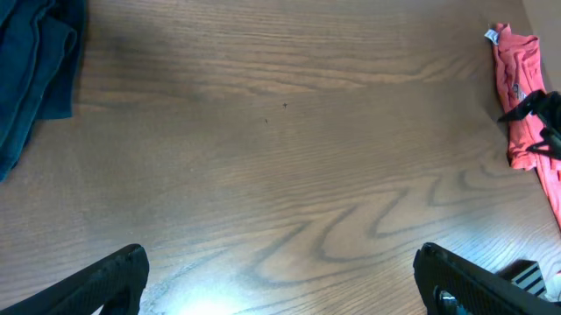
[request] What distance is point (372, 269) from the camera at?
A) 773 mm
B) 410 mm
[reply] B
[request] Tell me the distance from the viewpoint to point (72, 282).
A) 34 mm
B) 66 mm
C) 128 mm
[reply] B
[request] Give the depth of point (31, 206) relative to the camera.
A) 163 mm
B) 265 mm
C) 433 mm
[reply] B
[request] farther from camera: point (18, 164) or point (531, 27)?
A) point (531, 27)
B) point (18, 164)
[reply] A
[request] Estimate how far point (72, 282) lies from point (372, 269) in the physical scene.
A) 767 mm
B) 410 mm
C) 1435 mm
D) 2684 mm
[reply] B
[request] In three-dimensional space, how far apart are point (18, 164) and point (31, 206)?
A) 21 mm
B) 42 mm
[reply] B
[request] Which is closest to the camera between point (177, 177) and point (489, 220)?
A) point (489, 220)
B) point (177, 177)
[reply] B
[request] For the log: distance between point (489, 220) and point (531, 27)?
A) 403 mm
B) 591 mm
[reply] B
